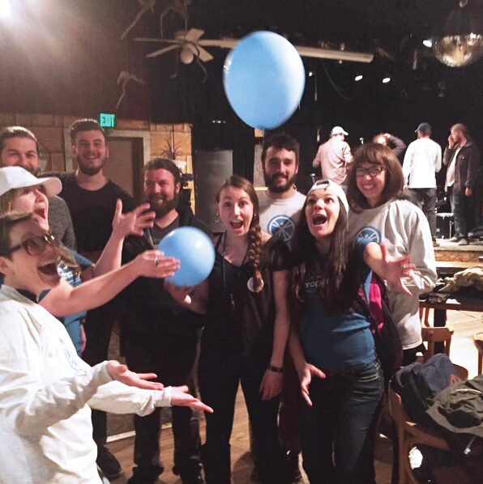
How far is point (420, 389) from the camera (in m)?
1.785
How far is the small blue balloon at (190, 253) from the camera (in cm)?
165.4
